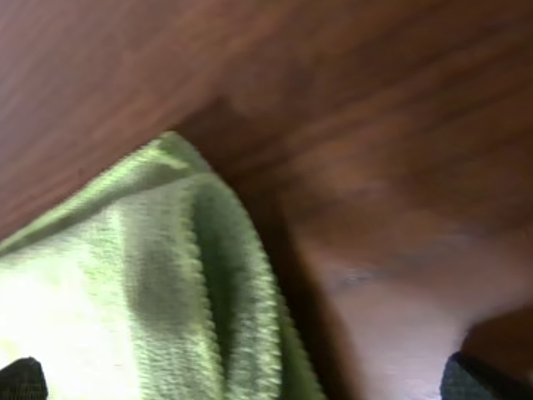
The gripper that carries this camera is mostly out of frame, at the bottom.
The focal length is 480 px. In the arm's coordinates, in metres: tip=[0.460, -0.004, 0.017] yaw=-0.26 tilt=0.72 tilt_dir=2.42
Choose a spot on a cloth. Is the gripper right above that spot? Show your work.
Cloth: pixel (125, 293)
Where the gripper would land: (264, 376)
Gap right in the picture ≈ -0.035 m
Gap up in the picture ≈ 0.014 m
Picture right, in the arm's axes = (cos(yaw), sin(yaw)) = (cos(-0.26), sin(-0.26)) = (0.966, -0.257)
Picture up, in the arm's axes = (-sin(yaw), cos(yaw)) = (0.257, 0.966)
Move = gap right × picture right + gap up × picture up = -0.035 × (0.966, -0.257) + 0.014 × (0.257, 0.966) = (-0.030, 0.023) m
Target = tip + move = (0.460, -0.004) + (-0.030, 0.023) = (0.430, 0.019) m
Distance to move = √((-0.030)² + 0.023²) = 0.038 m
Lined up (within 0.02 m)? 0.038 ≥ 0.02, so no
